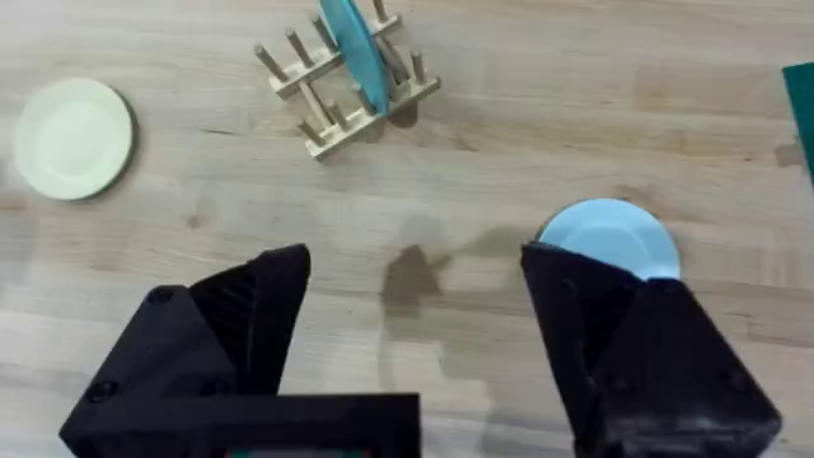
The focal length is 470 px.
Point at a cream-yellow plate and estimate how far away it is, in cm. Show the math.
Position in the image: (74, 127)
Edges: (74, 79), (74, 199)
Span in the image = 199 − 79 = 120 px
Physical span ≈ 11.5 cm
Distance from the camera = focal length × physical span / span in the image = 470 × 11.5 / 120 = 45.0 cm
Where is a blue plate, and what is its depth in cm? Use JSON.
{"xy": [344, 18], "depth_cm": 32.0}
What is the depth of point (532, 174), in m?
0.398
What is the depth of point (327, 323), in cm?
39.8
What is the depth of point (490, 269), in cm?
39.2
